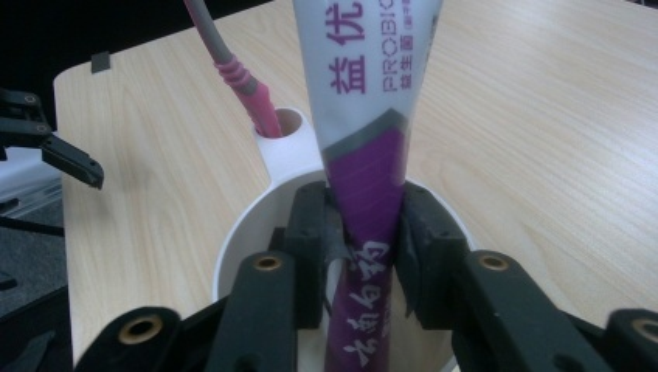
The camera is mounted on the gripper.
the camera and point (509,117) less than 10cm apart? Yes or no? no
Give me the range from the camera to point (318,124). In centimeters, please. approximately 7cm
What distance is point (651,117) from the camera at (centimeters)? approximately 26cm
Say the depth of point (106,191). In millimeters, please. approximately 260mm
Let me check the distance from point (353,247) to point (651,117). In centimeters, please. approximately 31cm
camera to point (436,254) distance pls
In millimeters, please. approximately 73mm
